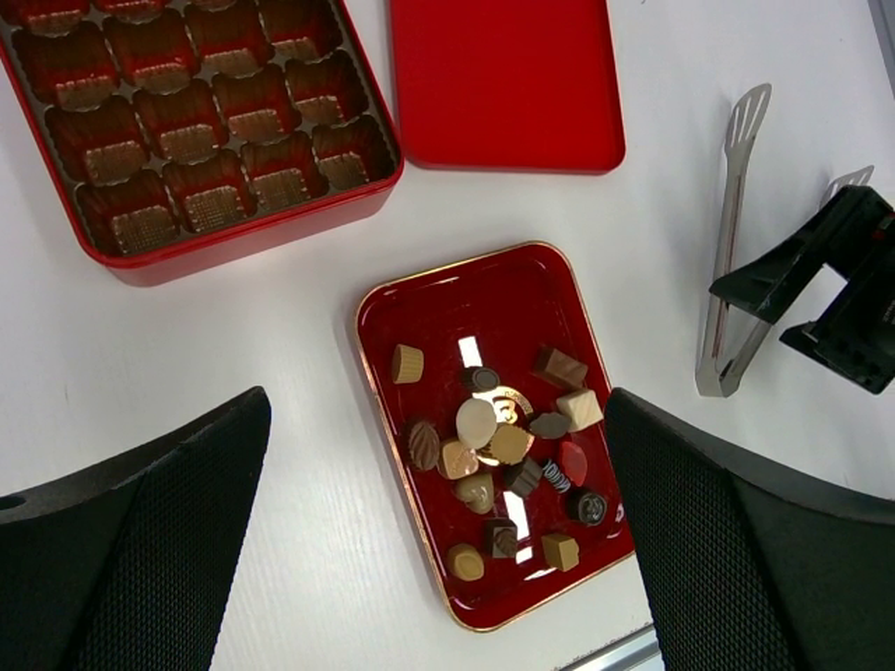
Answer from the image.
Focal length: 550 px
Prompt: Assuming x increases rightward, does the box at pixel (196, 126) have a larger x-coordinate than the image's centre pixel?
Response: No

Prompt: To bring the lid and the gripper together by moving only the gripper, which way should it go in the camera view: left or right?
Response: Right

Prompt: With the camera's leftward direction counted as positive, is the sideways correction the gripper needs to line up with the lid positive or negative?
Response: Negative

